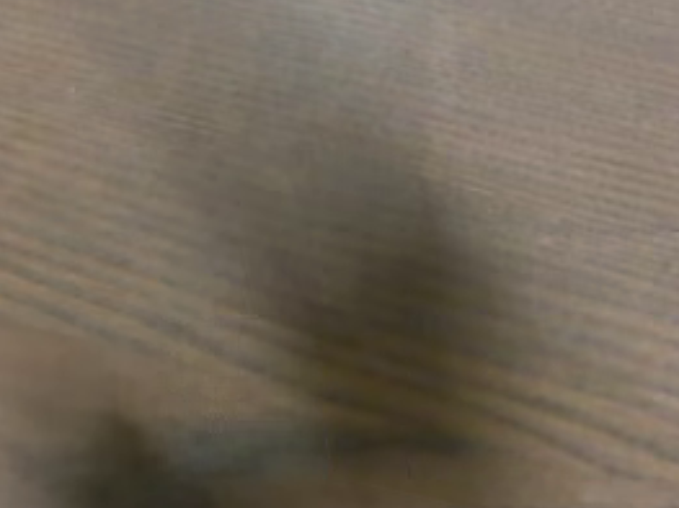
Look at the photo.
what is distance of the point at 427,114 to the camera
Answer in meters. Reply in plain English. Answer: Along the camera's viewing axis, the point at 427,114 is 0.282 m out.
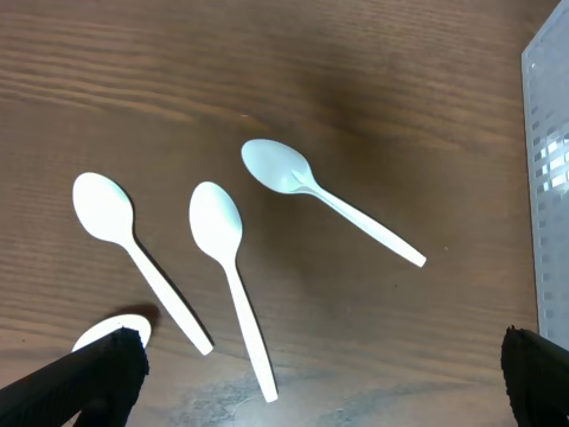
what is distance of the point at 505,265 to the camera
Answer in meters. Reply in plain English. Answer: Along the camera's viewing axis, the point at 505,265 is 0.287 m out.
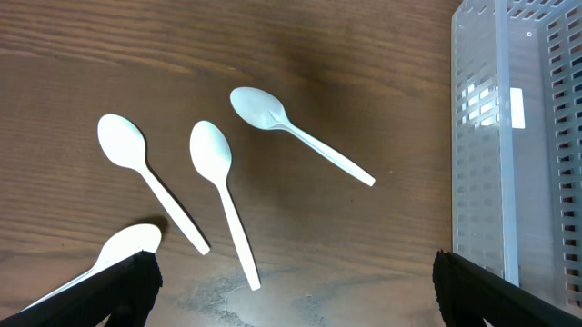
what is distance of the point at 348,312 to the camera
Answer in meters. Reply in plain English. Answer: Along the camera's viewing axis, the point at 348,312 is 0.272 m out.
